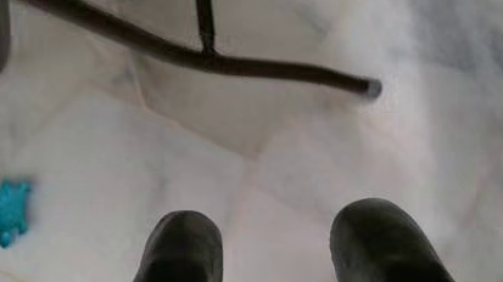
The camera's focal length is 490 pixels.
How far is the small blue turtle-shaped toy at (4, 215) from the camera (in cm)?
67.3
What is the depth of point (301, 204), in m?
0.66
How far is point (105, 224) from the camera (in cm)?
67.6
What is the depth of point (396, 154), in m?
0.66
